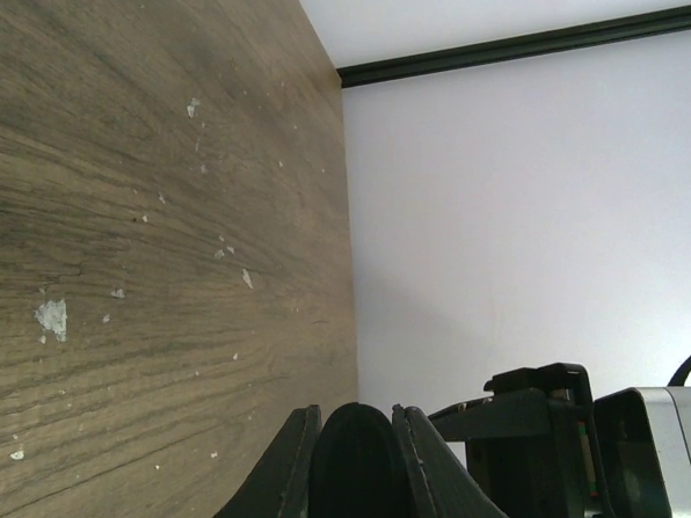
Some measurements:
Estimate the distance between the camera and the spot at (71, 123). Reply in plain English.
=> The estimated depth of the spot at (71, 123) from the camera is 23.3 cm.
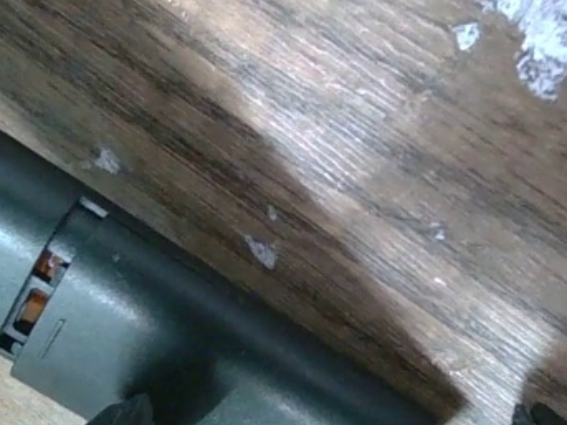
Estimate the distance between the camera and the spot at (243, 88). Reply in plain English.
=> The estimated depth of the spot at (243, 88) from the camera is 9.5 cm.
